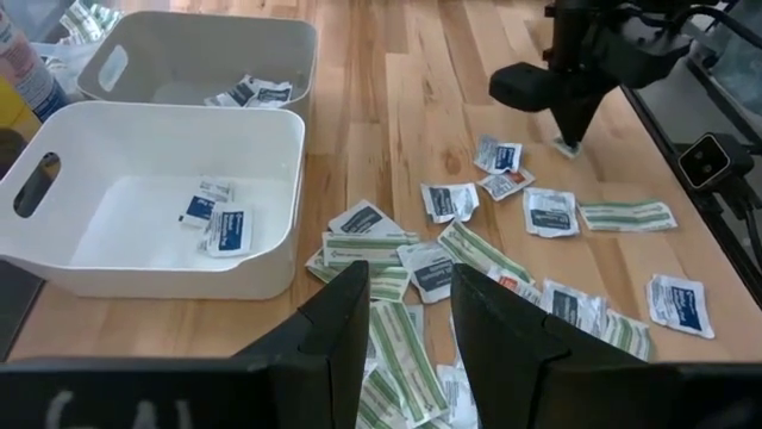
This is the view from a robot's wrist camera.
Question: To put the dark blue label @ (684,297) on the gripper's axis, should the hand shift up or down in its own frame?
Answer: Down

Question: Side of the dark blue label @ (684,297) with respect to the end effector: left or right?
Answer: Right

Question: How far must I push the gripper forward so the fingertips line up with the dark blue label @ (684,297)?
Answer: 189 millimetres

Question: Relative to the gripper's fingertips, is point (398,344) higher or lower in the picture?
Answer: Lower

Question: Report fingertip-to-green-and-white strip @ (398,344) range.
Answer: 189 millimetres

